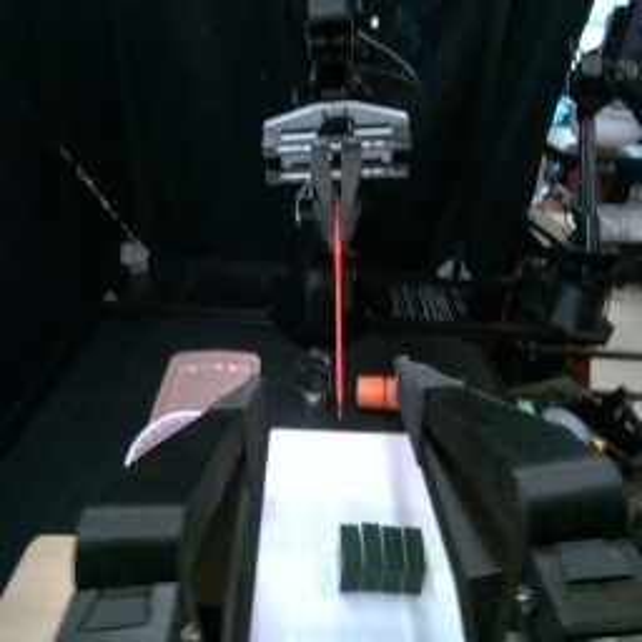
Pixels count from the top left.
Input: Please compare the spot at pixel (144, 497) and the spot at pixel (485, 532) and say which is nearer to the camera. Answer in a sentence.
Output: The spot at pixel (144, 497) is closer.
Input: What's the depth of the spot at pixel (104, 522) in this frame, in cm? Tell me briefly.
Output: 7.1 cm.
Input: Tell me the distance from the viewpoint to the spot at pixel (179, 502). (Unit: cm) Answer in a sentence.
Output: That's 7.3 cm.
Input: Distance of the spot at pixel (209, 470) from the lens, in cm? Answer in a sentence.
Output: The camera is 8.6 cm from the spot at pixel (209, 470).
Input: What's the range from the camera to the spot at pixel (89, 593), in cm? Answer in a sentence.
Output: I'd estimate 6.8 cm.
